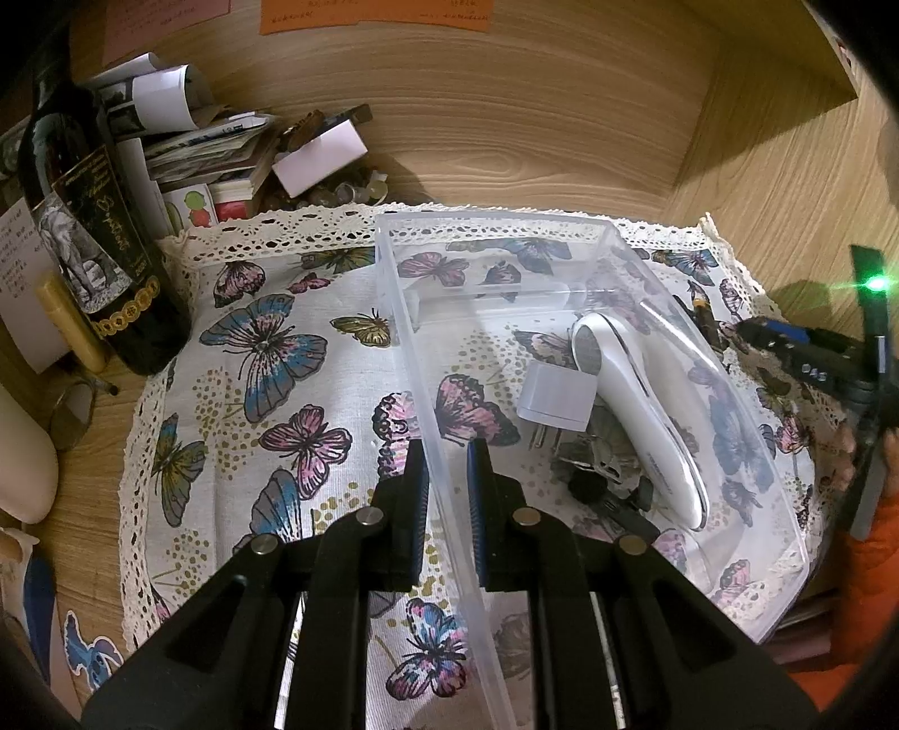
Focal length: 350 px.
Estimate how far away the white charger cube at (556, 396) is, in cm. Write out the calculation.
Actual size ≈ 2.9 cm
Opposite edges: (549, 426), (564, 367)
Apparent size = sqrt((564 - 549)^2 + (426 - 367)^2) = 61 px
Distance from the camera = focal length * actual size / apparent size = 350 * 2.9 / 61 = 16.6 cm
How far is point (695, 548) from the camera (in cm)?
14.8
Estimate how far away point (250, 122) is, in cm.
16.3
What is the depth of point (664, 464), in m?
0.16
